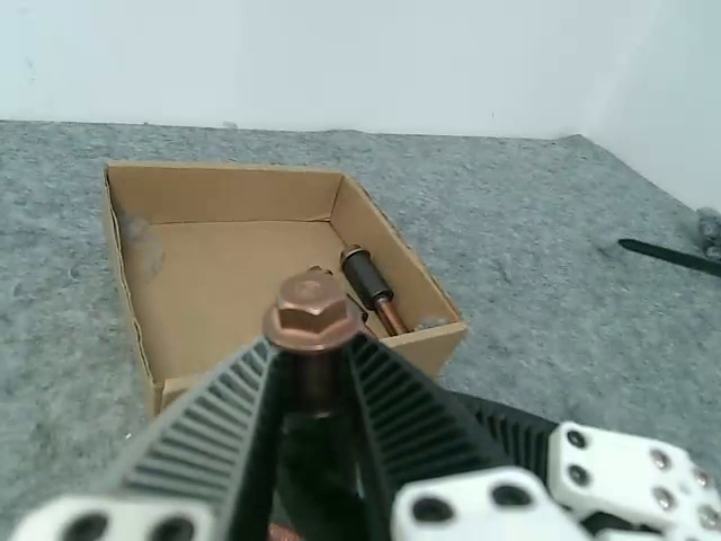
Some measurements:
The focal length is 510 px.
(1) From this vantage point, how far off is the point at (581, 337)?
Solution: 34.7 centimetres
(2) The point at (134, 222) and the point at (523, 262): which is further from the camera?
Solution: The point at (523, 262)
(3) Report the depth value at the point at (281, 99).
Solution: 46.2 centimetres
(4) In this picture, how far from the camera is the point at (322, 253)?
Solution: 33.9 centimetres
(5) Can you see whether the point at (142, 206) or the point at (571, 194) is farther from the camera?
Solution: The point at (571, 194)
